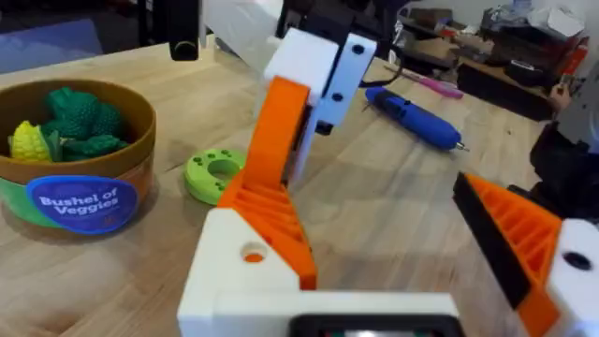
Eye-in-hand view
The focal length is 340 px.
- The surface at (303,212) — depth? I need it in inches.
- Estimated at 15.8 in.
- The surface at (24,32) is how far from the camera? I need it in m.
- Looks like 1.277 m.
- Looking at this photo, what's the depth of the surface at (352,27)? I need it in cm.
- Around 21.7 cm.
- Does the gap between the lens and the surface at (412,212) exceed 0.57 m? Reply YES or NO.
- NO
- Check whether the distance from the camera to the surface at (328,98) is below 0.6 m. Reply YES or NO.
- YES
